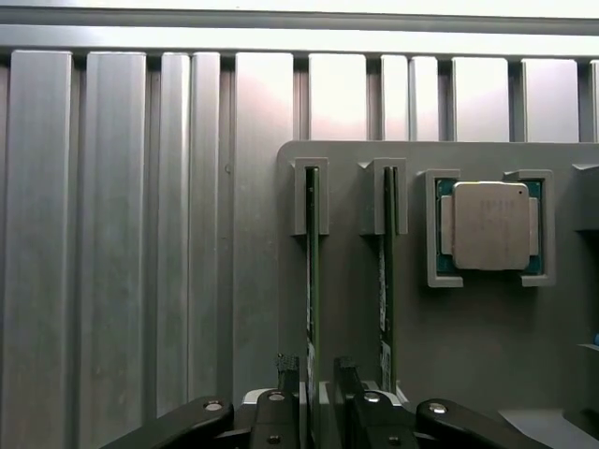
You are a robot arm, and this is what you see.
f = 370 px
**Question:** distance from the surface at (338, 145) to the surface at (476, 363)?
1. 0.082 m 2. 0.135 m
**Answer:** 2

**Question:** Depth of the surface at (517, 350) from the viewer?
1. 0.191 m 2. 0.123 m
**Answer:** 1

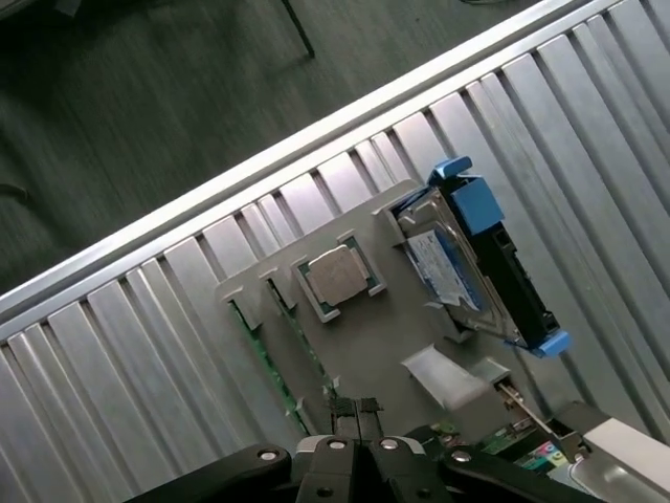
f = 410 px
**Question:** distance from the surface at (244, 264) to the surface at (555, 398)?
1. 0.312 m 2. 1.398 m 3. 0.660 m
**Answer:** 1

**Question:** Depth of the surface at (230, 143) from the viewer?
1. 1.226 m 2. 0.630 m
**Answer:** 1

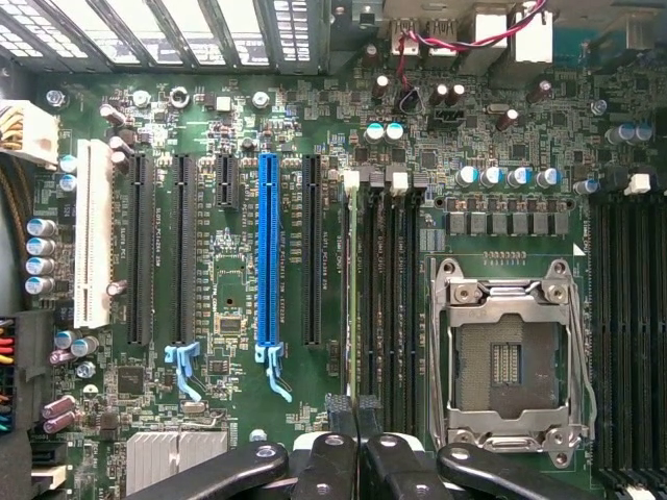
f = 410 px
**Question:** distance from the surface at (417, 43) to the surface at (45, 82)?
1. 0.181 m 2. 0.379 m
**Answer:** 1

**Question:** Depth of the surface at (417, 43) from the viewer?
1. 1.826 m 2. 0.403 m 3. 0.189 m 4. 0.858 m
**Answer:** 3

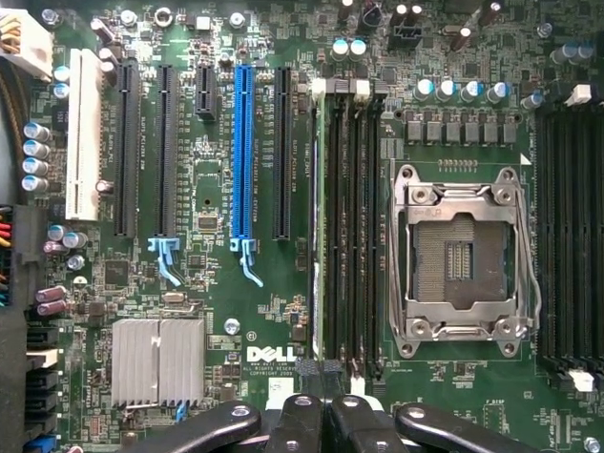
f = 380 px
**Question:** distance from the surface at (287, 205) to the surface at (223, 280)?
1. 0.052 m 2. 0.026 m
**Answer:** 1

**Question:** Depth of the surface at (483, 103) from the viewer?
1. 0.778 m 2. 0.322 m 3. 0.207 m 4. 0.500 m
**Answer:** 3

